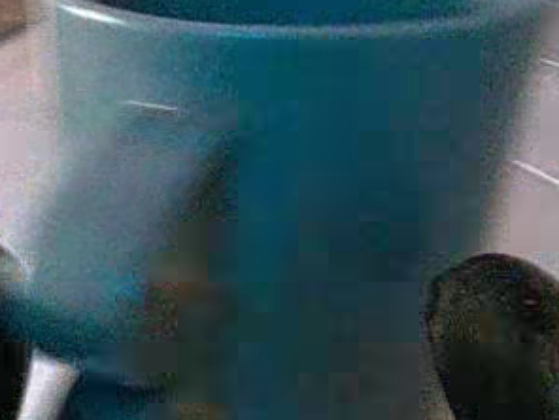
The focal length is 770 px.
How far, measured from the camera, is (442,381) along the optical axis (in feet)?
0.319

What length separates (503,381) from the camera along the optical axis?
79 millimetres

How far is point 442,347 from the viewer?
95 mm

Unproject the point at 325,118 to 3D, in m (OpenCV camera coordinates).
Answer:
(0.005, -0.011, 0.093)

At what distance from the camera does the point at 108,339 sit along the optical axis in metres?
0.068

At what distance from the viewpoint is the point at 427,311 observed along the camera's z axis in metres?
0.101

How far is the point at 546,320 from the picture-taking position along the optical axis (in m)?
0.077

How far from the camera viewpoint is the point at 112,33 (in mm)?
93

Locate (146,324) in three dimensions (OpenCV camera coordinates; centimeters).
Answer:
(-1.2, 1.1, 7.0)

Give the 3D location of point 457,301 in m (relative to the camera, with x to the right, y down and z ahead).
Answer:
(0.020, 0.011, 0.092)

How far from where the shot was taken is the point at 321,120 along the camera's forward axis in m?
0.093

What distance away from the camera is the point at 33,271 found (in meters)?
0.074
